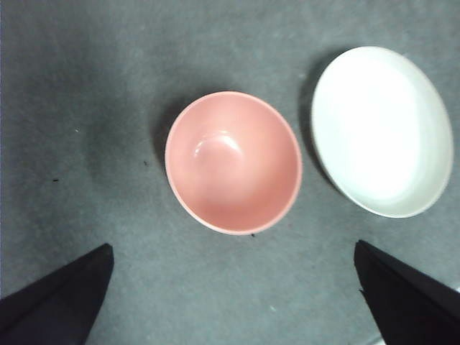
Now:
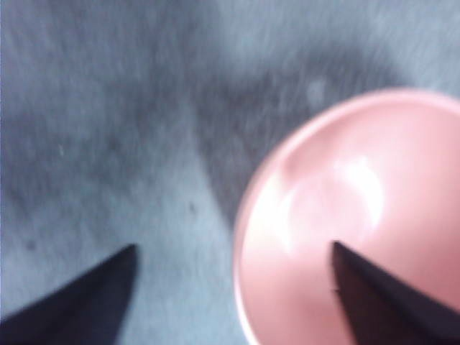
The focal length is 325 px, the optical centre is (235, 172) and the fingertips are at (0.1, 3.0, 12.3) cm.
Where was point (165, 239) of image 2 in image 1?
[130, 179]
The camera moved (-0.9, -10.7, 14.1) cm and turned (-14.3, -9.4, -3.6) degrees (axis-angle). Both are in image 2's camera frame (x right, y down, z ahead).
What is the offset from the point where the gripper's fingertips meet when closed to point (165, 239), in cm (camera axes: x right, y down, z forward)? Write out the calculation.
Same point in image 1: (130, 179)
Lens distortion: small
Corrected for the turn = (130, 179) rotated by (14.3, 9.4, 3.6) degrees = (187, 93)
Shift in y = 93 − 239 = -146 px
Pixels from centre = 93 − 172 = -79 px
Depth = (focal length × move down − pixels from centre × move ahead) ÷ shift = (325 × (-10.7) − (-79) × 14.1) ÷ (-146) = (-3477.5 − (-1113.9)) ÷ (-146) = -2363.6 ÷ (-146) = 16.2 cm
Right of the camera = (x − centre x) × depth ÷ focal length = (165 − 235) × 16.2 ÷ 325 = -3.5 cm
Down from the camera = (y − centre y) × depth ÷ focal length = (239 − 172) × 16.2 ÷ 325 = 3.3 cm
From the fingertips = (right, down, depth) − fingertips = (-3.5, 3.3, 16.2) − (0.1, 3.0, 12.3) = (-3.6, 0.3, 3.9) cm
Is that point where the fingertips would close? no
